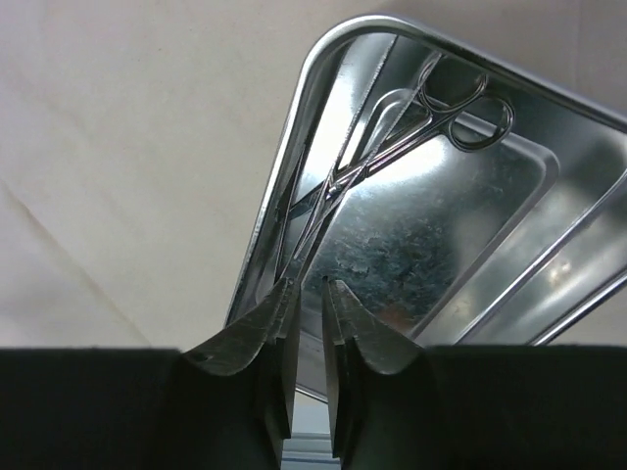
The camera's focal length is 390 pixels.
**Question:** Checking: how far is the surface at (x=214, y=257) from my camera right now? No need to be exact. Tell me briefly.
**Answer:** From where the picture was taken, the surface at (x=214, y=257) is about 28 centimetres away.

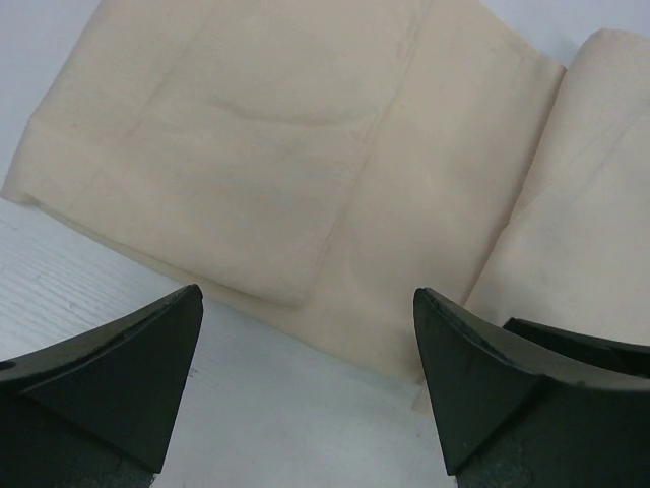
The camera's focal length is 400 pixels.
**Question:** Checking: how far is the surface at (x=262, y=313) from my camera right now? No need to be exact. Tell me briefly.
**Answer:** From where the picture was taken, the surface at (x=262, y=313) is about 28 centimetres away.

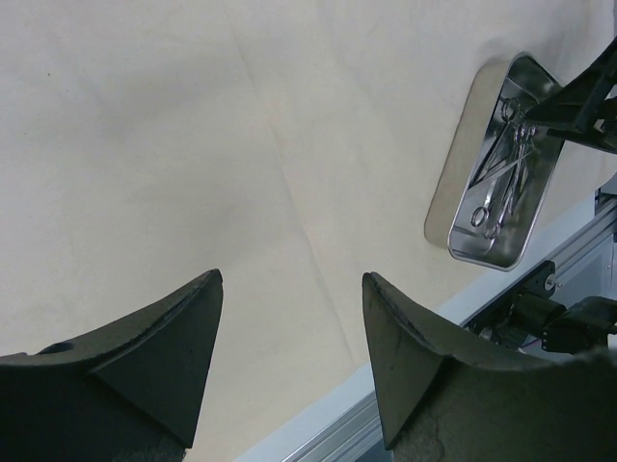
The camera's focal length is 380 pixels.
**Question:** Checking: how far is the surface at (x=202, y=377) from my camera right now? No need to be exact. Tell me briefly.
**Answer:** From where the picture was taken, the surface at (x=202, y=377) is about 12 centimetres away.

